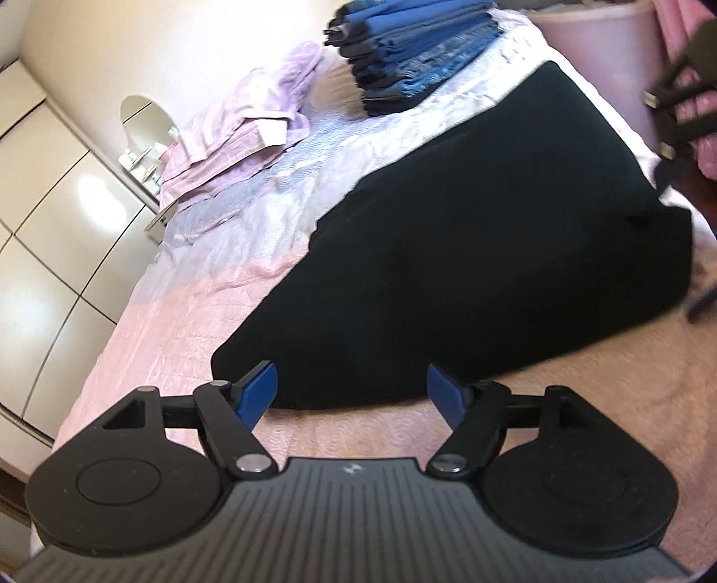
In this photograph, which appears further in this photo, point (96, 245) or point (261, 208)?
point (96, 245)

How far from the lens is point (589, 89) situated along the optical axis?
264 mm

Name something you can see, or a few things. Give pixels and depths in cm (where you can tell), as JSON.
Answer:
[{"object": "black garment", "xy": [471, 251]}, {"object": "pink bedspread", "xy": [188, 332], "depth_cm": 49.9}]

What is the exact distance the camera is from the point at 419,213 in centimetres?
23.6

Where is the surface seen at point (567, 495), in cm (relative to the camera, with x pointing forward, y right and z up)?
(4.4, 4.1, -4.0)

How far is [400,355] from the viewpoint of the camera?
199 millimetres

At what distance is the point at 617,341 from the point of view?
0.13m

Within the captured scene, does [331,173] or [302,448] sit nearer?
[302,448]

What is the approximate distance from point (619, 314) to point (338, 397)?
0.593 ft

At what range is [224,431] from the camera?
0.07m

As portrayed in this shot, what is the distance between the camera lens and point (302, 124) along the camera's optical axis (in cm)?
73.5

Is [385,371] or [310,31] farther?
[310,31]

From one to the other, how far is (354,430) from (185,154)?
1.11 m

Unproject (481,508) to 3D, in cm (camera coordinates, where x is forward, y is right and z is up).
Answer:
(4.7, 2.3, -4.0)

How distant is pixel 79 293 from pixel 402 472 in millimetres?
2193

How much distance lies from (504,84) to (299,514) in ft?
1.56

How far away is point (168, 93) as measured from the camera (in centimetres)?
133.6

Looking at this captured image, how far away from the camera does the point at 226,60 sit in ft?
3.88
